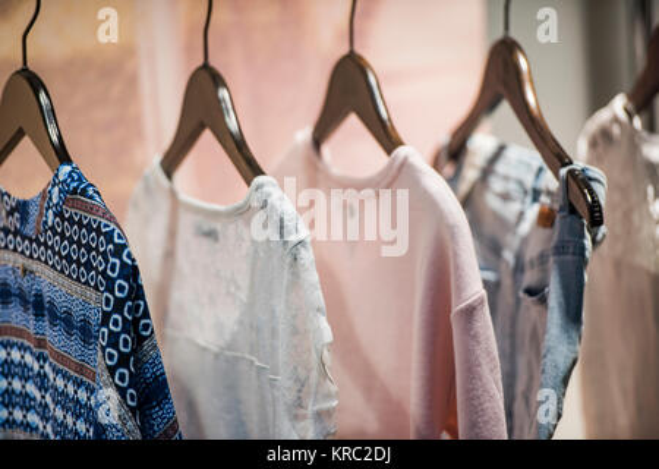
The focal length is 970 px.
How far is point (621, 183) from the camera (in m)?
1.245
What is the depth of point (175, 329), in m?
1.214
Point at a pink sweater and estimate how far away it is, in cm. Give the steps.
Pixel: (401, 302)
Endpoints: (308, 129), (448, 434)
Size in pixels = √((448 − 308)² + (434 − 129)²) = 336 px
True size ≈ 37.0 cm
Distance = focal length × true size / size in pixels = 970 × 37.0 / 336 = 106.8 cm
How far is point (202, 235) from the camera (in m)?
1.166
